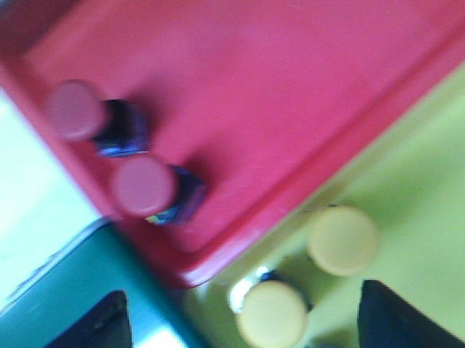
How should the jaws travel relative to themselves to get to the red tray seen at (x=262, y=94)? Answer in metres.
right 0.016 metres / up 0.033 metres / forward 0.230 metres
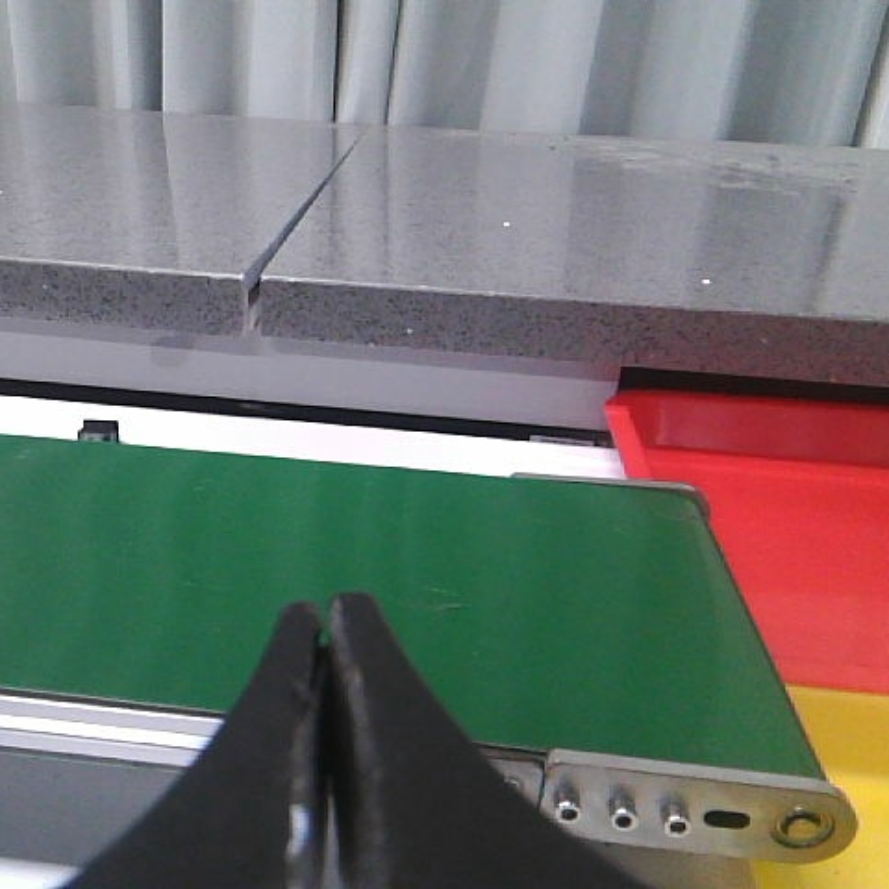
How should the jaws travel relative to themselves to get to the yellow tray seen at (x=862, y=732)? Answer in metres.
right 0.191 metres / down 0.146 metres / forward 0.165 metres
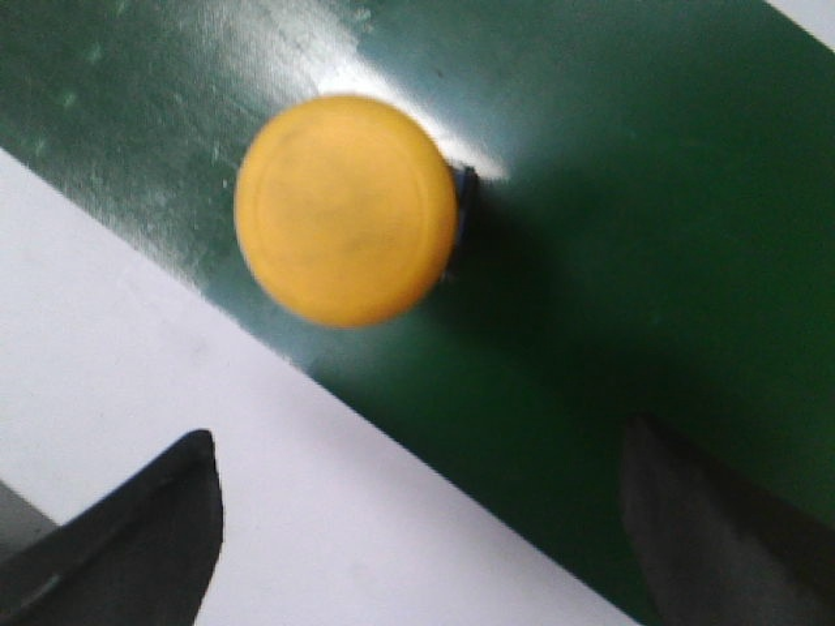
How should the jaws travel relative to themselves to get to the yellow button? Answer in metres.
left 0.013 metres / up 0.047 metres / forward 0.002 metres
